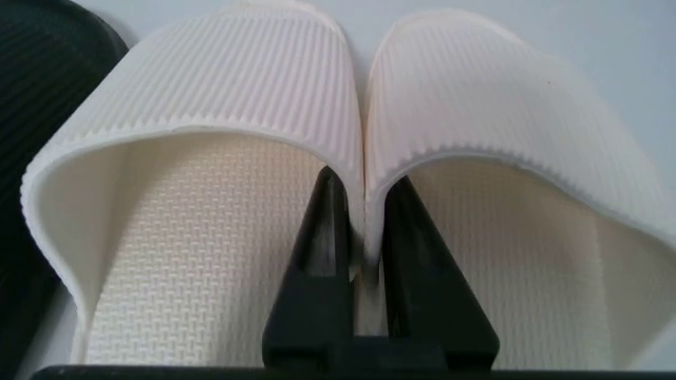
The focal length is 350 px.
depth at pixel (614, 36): 20.2 centimeters
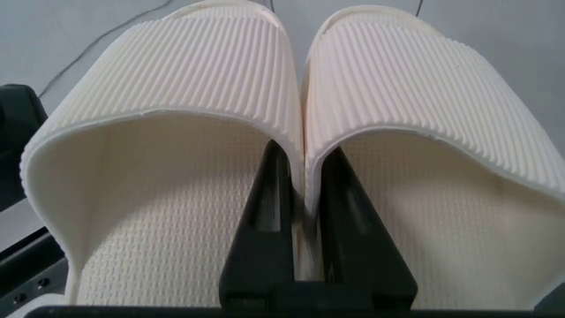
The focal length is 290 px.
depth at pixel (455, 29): 35.3 centimeters
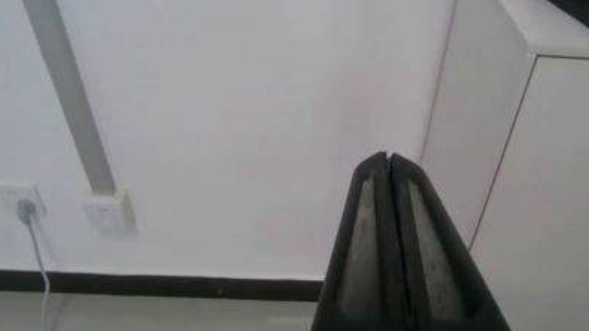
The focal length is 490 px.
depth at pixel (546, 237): 56.6 centimeters
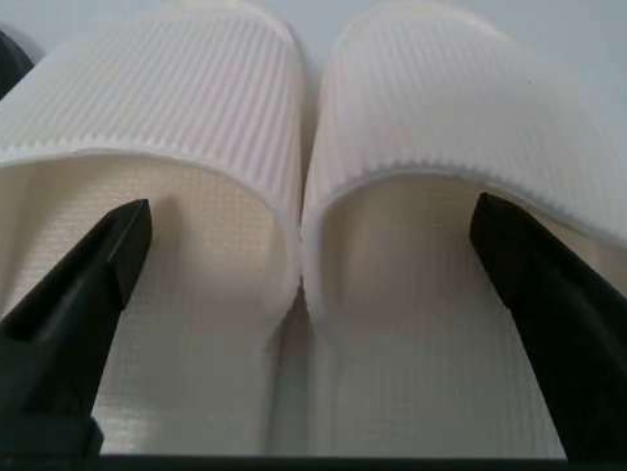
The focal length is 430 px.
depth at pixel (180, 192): 14.1 centimeters
